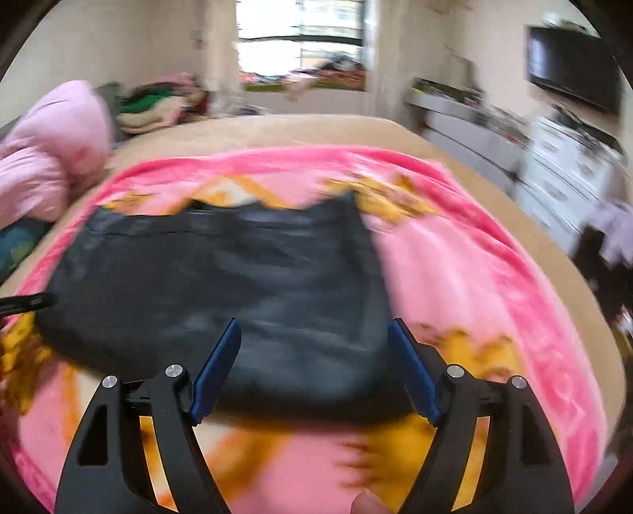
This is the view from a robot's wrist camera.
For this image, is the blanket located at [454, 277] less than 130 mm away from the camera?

no

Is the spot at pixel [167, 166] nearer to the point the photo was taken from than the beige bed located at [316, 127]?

yes

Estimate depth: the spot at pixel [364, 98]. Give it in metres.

I'd say 2.274 m.

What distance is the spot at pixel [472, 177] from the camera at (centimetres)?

I'd estimate 57.4 cm.

